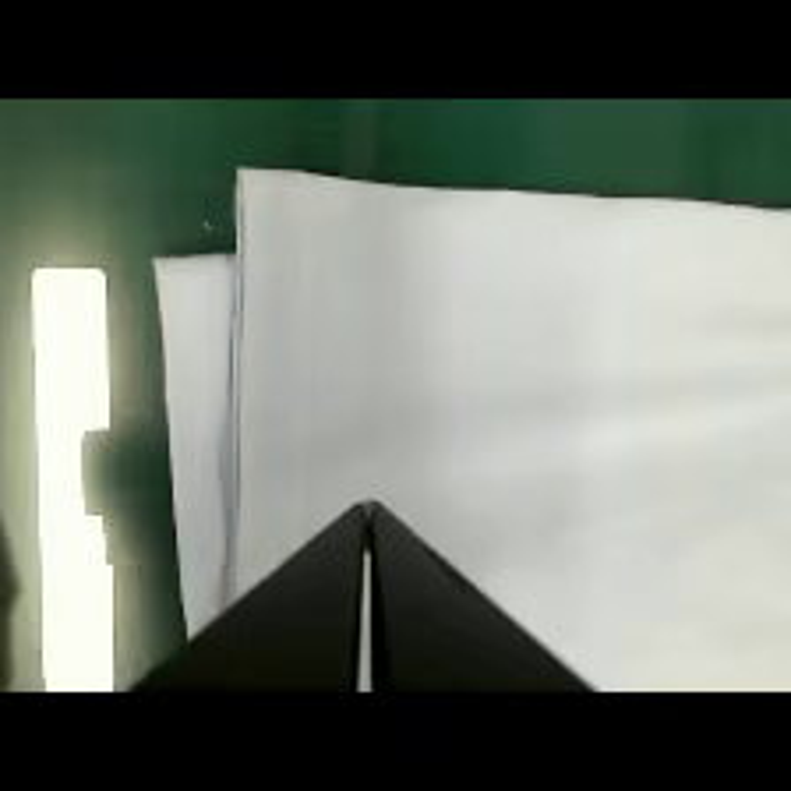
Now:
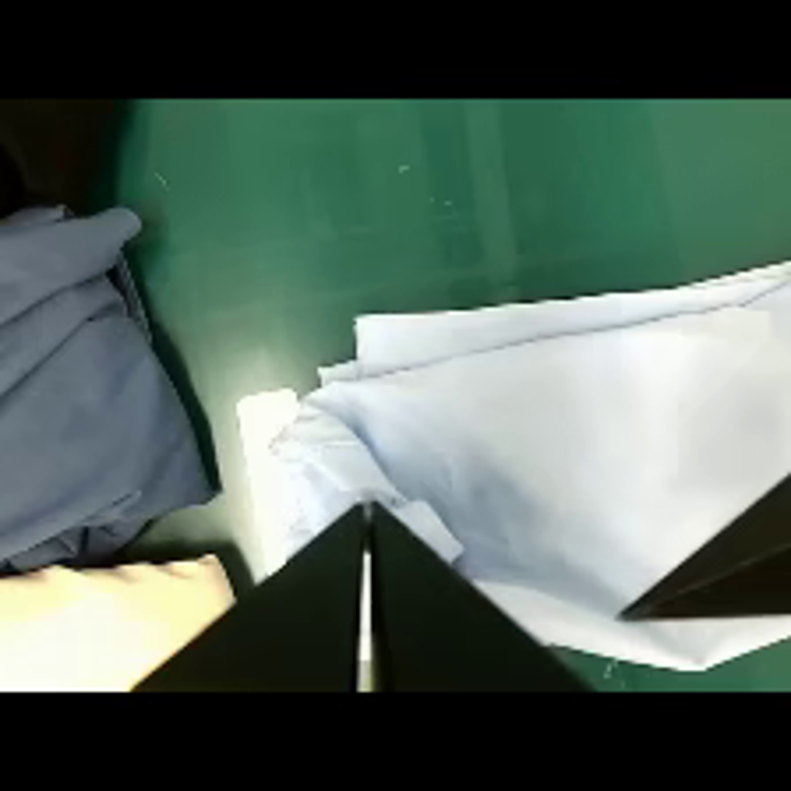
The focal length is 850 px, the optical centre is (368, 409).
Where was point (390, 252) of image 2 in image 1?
out of view
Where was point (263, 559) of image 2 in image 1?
[55, 495]
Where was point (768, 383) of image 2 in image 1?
out of view
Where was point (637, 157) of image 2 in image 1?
out of view
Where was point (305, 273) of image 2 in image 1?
out of view
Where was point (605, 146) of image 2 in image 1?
out of view
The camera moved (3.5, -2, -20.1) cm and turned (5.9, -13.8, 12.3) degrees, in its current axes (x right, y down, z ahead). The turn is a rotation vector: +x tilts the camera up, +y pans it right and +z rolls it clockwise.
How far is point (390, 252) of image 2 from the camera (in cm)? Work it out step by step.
Match in image 1: out of view, so can't triangulate
Depth ~ 42.8 cm
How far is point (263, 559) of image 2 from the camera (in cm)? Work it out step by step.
Match in image 1: (55, 495)
Lens distortion: small
Corrected for the turn = (55, 495) rotated by (-5.9, 13.8, -12.3) degrees = (301, 619)
Disparity in y = 619 - 559 = 60 px
Pixels from centre = 619 - 409 = 210 px
Depth = (focal length * move down - pixels from centre * move ahead) / disparity = (850 * (-2) - 210 * (-20.1)) / 60 = (-1700 - (-4221)) / 60 = 2521 / 60 = 42.0 cm
